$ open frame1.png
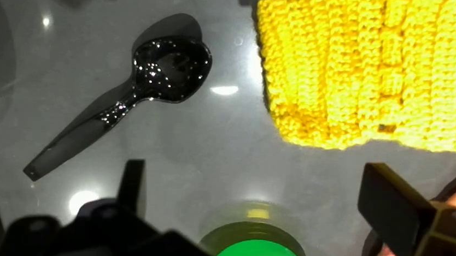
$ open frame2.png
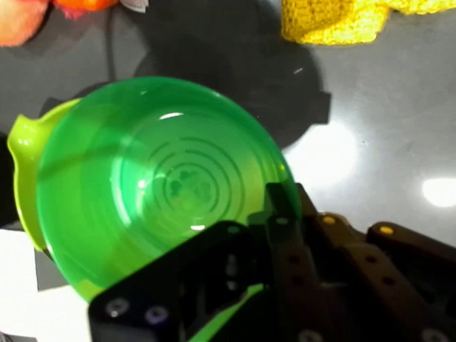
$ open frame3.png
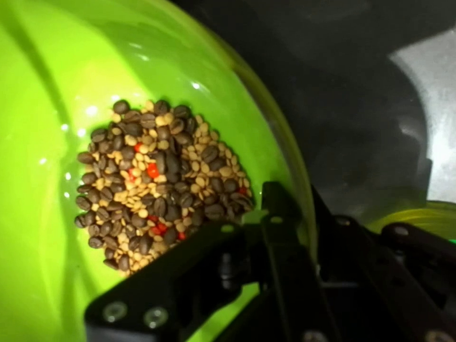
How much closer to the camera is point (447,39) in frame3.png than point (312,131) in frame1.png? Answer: 17.4 cm
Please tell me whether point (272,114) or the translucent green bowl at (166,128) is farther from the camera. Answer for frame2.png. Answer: Point (272,114)
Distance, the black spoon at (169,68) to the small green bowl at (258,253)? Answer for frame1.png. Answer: Approximately 19.5 cm
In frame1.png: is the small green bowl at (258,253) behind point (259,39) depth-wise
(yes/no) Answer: Yes
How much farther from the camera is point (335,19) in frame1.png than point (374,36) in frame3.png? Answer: 13.9 cm
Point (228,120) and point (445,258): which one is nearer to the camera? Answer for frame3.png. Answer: Point (445,258)
